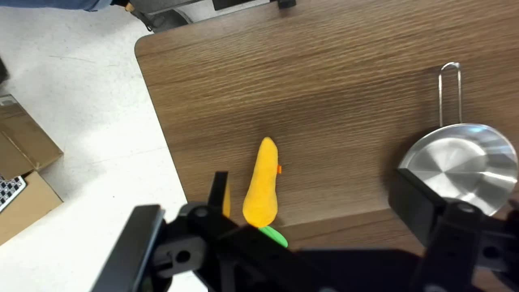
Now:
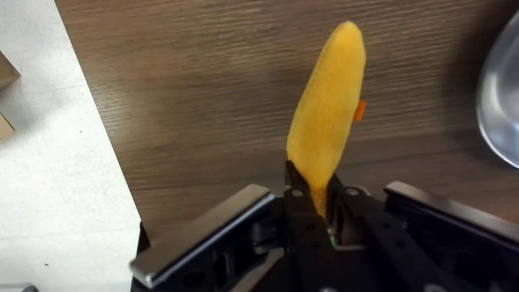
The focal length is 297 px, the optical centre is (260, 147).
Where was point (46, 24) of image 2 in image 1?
[87, 112]
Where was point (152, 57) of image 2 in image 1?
hidden
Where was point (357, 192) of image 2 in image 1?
on the gripper
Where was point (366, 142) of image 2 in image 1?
[344, 214]
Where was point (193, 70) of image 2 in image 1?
[246, 185]
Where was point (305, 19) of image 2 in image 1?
[303, 158]
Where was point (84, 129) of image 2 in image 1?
[116, 194]
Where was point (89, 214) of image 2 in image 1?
hidden
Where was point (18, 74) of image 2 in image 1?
[62, 153]
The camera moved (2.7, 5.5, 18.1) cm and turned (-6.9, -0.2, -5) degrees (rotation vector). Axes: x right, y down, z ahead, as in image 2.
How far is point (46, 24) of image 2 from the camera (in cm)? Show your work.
Match in image 1: (87, 112)
Lens distortion: small
Corrected for the turn = (87, 112) rotated by (6.9, 0.2, 5) degrees = (89, 60)
Disparity in x = 89 − 46 = 43 px
Pixels from centre = 89 − 260 = -171 px
Depth = (focal length × move right − pixels from centre × move ahead) / disparity = (297 × 2.7 − (-171) × 18.1) / 43 = (801.9 − (-3095.1)) / 43 = 3897 / 43 = 90.6 cm
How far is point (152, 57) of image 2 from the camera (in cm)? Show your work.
Match in image 1: hidden, so can't triangulate
Estimated depth ≈ 20.7 cm
